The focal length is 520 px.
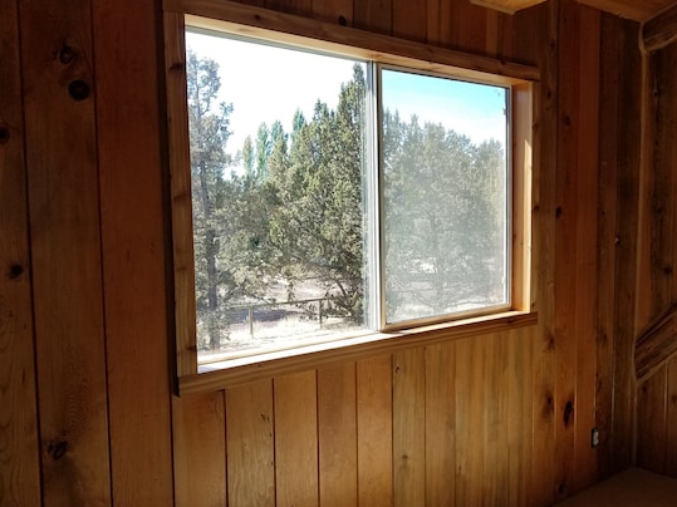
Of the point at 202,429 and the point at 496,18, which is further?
the point at 496,18

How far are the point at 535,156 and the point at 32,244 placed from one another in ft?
6.63

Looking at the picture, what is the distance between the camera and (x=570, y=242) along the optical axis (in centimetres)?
260

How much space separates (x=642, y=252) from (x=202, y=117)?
2520 mm

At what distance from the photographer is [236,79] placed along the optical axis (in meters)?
1.64

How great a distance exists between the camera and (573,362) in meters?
2.65

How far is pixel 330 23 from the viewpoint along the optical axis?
1740 millimetres

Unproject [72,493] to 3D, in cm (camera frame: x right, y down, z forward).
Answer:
(-69, 63, 137)

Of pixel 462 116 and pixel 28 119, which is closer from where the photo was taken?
pixel 28 119

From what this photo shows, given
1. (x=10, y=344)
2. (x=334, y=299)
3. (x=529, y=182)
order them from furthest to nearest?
(x=529, y=182), (x=334, y=299), (x=10, y=344)

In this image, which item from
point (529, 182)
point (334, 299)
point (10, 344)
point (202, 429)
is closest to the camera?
point (10, 344)

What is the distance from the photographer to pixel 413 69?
6.76 ft

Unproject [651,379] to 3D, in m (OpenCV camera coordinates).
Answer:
(1.76, 0.71, 2.96)

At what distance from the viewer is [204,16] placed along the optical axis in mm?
1483

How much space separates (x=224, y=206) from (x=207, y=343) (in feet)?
1.40

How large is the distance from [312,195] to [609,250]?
183cm

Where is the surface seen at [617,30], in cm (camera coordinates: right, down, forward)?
(146, -117, 275)

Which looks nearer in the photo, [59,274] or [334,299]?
[59,274]

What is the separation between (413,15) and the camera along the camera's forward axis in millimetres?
1964

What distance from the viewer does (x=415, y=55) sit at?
1951 millimetres

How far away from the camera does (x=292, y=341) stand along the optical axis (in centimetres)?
181

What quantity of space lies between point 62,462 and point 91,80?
0.99 m

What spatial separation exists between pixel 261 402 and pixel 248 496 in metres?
0.30
